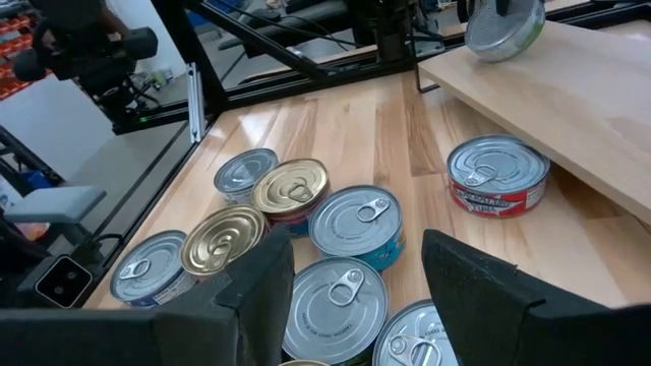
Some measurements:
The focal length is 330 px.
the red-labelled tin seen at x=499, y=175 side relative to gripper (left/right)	right
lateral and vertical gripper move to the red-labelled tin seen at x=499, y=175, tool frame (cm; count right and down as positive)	14, 4
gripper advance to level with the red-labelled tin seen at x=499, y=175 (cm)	18
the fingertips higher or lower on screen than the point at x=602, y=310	higher
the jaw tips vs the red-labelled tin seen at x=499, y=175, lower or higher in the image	lower
